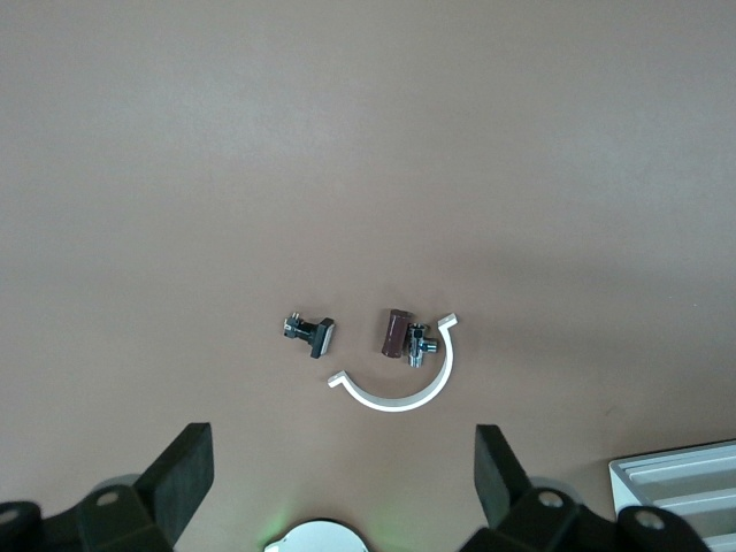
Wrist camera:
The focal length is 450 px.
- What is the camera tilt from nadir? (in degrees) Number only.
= 12
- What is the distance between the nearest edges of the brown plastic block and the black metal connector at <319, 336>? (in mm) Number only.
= 70
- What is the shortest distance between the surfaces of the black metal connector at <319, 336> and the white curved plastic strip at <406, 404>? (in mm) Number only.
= 38
